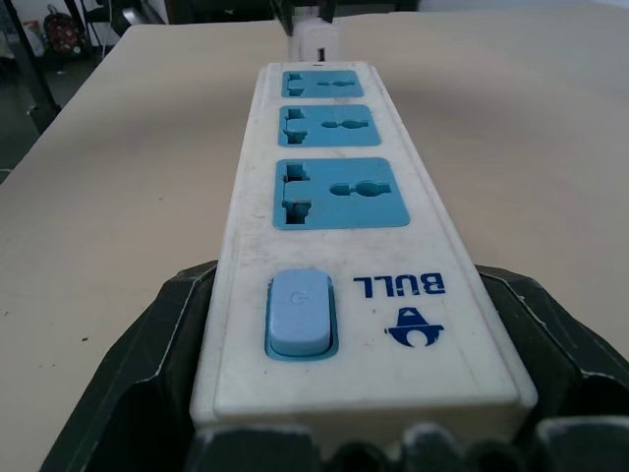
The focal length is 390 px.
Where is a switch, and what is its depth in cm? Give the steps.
Location: (300, 324)
Endpoints: (299, 269), (299, 356)
Span in pixels = 356 - 269 = 87 px
Actual span ≈ 1.6 cm
Distance = focal length · actual span / span in pixels = 390 · 1.6 / 87 = 7.2 cm
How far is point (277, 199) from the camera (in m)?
0.098
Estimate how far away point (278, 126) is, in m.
0.132
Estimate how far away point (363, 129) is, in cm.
13.2
